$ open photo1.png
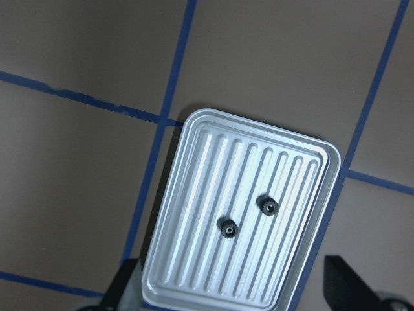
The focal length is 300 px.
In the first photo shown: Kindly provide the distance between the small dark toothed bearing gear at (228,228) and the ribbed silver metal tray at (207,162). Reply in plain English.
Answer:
From the small dark toothed bearing gear at (228,228) to the ribbed silver metal tray at (207,162) it is 9.0 cm.
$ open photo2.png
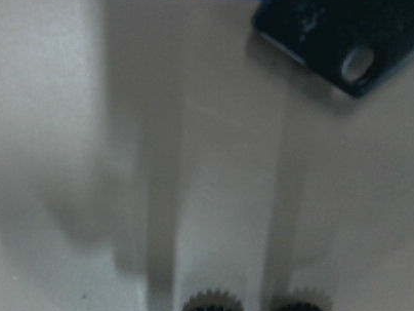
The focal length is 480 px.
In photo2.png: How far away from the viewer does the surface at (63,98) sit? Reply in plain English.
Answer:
The surface at (63,98) has a depth from the camera of 12.5 cm.
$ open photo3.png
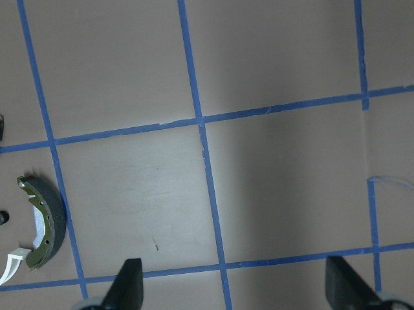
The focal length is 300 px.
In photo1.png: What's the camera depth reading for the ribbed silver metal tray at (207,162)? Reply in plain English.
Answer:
The estimated depth of the ribbed silver metal tray at (207,162) from the camera is 36.8 cm.
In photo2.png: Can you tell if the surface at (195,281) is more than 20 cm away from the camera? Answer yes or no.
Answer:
No
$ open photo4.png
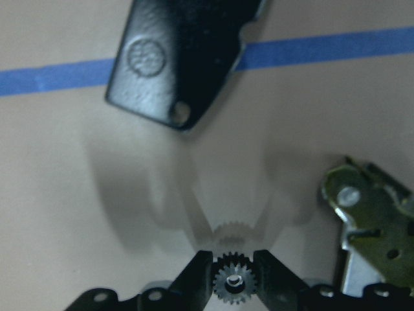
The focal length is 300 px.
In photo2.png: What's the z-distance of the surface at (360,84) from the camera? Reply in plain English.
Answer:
From the lens, the surface at (360,84) is about 12.2 cm away.
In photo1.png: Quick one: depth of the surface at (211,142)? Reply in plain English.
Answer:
The estimated depth of the surface at (211,142) from the camera is 36.4 cm.
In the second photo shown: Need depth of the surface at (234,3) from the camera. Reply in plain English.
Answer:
The surface at (234,3) is at a depth of 12.0 cm.
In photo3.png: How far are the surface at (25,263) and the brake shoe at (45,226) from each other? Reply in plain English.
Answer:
The distance of the surface at (25,263) from the brake shoe at (45,226) is about 9.4 cm.
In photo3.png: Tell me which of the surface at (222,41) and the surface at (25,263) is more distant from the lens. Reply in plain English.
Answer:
Looking at the surface at (222,41) and the surface at (25,263), the one further back is the surface at (25,263).
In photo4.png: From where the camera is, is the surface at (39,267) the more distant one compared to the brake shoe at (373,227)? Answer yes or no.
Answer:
Yes
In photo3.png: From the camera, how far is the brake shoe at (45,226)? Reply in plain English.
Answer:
The camera's distance to the brake shoe at (45,226) comes out to 47.9 cm.
